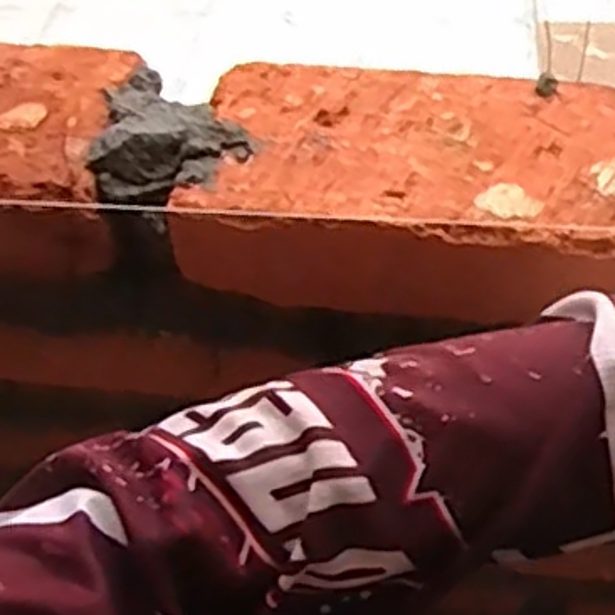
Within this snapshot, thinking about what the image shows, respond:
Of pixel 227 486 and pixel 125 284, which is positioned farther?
pixel 125 284

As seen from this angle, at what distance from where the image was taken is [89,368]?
463mm

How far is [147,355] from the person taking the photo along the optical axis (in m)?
0.449

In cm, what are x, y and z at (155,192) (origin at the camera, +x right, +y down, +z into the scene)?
(-6.0, -4.5, 39.1)

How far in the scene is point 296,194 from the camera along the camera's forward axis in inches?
14.79

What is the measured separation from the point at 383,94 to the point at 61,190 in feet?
0.455

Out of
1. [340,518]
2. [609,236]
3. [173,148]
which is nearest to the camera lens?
[340,518]

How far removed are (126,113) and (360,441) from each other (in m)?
0.198

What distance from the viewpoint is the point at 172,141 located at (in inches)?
15.36

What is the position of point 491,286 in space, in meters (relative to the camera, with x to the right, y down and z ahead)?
(0.075, -0.008, 0.398)

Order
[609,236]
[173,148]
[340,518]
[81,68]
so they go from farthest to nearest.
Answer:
[81,68] > [173,148] > [609,236] > [340,518]

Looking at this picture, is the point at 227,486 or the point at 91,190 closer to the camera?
the point at 227,486

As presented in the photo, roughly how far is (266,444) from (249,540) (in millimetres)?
28

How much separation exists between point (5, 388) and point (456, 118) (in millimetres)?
258

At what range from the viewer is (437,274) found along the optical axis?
1.302 ft

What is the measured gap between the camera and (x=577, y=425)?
0.264 meters

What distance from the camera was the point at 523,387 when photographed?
274 millimetres

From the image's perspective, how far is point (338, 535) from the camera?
0.901 feet

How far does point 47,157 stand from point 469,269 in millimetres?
174

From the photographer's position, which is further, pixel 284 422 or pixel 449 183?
pixel 449 183

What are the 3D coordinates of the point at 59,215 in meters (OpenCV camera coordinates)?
(-0.096, -0.035, 0.385)

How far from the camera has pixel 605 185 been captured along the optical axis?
1.219ft

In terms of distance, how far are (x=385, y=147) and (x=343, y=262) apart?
0.159 ft
